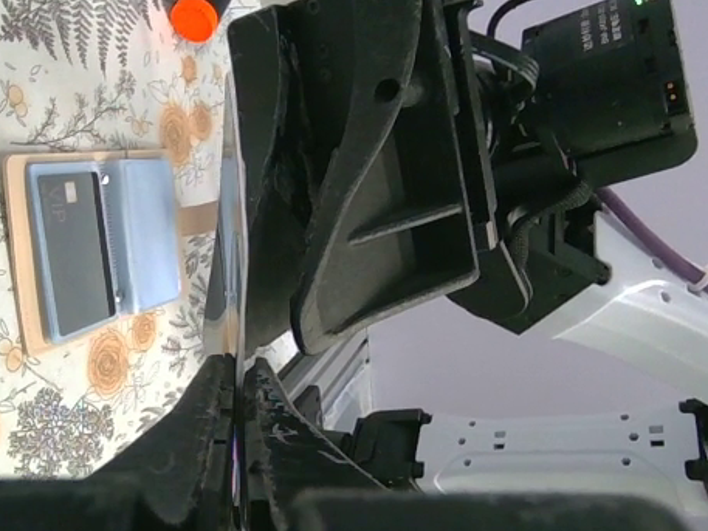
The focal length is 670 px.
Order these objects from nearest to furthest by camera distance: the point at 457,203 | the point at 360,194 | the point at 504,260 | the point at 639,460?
the point at 360,194 → the point at 457,203 → the point at 504,260 → the point at 639,460

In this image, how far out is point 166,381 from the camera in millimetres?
450

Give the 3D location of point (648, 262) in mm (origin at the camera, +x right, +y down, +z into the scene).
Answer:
(145, -1, 360)

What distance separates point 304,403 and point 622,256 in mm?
402

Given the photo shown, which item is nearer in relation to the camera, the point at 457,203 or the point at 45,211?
the point at 457,203

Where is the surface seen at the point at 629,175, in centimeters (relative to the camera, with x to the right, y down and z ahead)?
(11.3, -3.7, 30.2)

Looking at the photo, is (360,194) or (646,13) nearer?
(360,194)

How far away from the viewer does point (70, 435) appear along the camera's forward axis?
13.89 inches

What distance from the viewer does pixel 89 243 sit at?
1.179 ft

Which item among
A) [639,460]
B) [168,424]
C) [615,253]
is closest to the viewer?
[168,424]

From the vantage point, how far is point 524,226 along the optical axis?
0.319 metres

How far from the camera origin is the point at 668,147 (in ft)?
0.955

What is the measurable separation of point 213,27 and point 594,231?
29.2cm

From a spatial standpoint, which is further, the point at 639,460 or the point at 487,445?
the point at 487,445

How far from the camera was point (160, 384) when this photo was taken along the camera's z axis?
44.1cm

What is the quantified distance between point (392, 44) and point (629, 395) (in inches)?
29.88

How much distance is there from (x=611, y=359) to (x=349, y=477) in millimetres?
830

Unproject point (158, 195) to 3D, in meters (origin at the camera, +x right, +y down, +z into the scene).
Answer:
(-0.129, -0.046, 0.426)

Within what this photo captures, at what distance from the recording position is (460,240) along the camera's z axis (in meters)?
0.218

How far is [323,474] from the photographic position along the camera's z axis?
82 millimetres

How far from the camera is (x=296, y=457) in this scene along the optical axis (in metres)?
0.086

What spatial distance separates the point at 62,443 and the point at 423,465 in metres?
0.298

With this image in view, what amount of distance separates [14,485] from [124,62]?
16.63 inches
